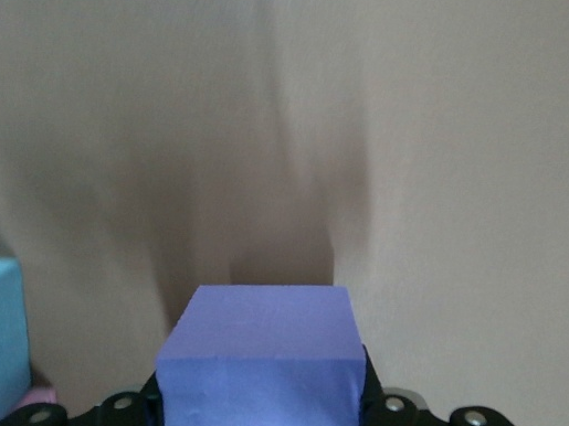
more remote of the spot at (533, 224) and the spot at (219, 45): spot at (533, 224)
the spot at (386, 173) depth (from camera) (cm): 17.4
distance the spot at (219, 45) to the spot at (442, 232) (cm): 11.7
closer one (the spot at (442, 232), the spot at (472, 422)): spot at (472, 422)
